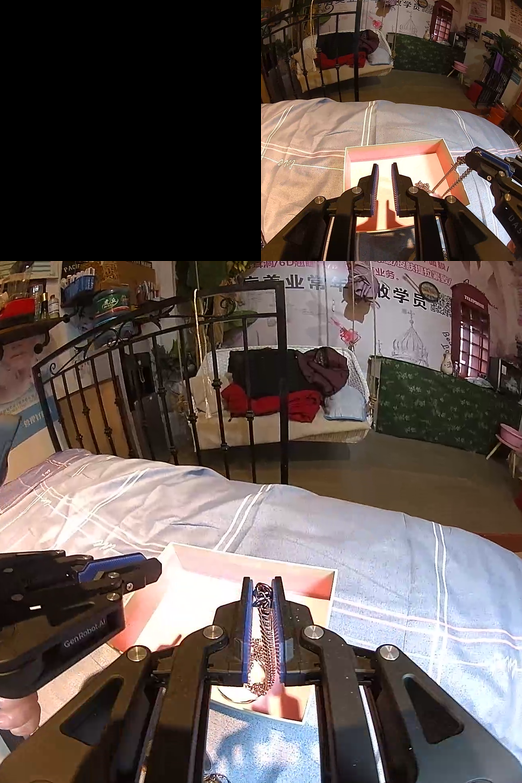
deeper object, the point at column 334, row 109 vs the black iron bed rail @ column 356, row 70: the black iron bed rail @ column 356, row 70
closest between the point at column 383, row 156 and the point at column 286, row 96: the point at column 383, row 156
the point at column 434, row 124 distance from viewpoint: 0.361m
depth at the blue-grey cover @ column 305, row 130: 0.287m
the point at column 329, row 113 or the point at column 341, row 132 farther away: the point at column 329, row 113
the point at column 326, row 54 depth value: 1.027m
